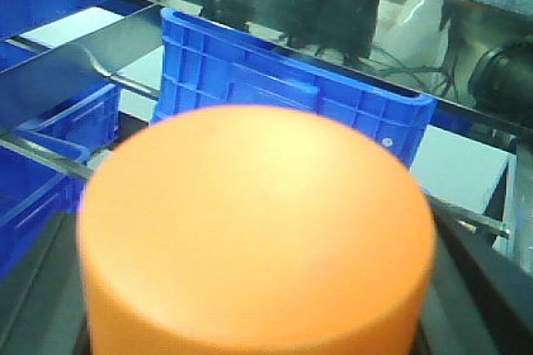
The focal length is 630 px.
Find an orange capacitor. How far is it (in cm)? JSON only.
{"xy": [255, 242], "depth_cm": 7.8}
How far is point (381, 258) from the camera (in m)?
0.080
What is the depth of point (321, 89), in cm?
67.5
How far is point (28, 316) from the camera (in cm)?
8.1
